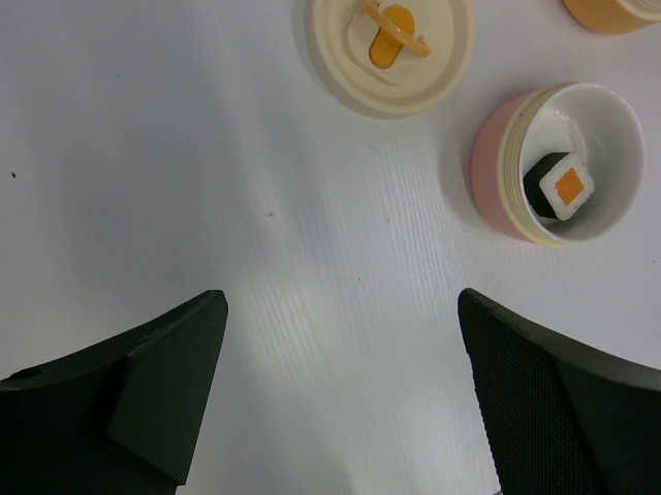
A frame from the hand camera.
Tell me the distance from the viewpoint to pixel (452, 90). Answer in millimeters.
296 mm
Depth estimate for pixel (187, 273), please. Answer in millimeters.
262 mm
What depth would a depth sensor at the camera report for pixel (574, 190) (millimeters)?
294 mm
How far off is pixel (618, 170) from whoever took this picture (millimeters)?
297 mm
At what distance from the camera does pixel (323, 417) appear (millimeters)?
300 mm
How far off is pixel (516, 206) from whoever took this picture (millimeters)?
269 mm
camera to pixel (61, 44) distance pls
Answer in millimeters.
229 mm
